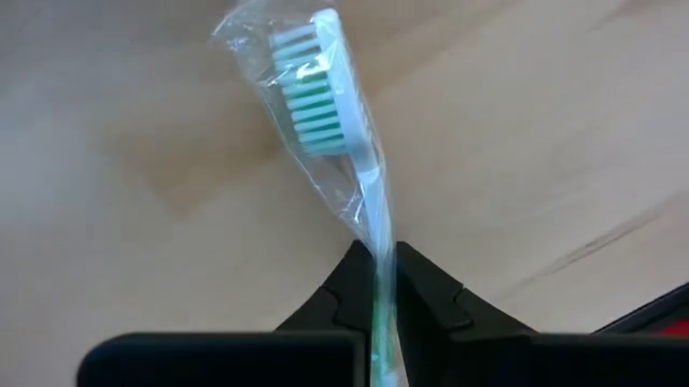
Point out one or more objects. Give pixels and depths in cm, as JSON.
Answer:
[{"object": "wrapped toothbrush", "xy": [322, 102], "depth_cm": 8.8}]

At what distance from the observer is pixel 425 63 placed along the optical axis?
0.301 feet

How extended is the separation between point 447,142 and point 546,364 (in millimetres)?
76

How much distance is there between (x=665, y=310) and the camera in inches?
6.07

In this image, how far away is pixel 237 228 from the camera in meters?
0.103

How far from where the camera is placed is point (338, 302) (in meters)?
0.066

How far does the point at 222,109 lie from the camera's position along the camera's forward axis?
0.087 metres

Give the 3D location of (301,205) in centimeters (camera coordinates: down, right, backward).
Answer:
(0.3, -1.3, -10.3)

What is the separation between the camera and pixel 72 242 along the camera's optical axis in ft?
0.310

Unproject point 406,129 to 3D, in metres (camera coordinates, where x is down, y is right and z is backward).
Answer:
(-0.019, 0.017, -0.099)

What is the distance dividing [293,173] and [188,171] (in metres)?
0.028

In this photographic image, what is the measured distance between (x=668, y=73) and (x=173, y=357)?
0.149 m

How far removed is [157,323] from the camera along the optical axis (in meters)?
0.112

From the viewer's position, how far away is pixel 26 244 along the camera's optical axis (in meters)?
0.092

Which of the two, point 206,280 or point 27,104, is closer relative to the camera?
point 27,104

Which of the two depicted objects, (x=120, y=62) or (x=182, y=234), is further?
(x=182, y=234)

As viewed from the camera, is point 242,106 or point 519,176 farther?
point 519,176
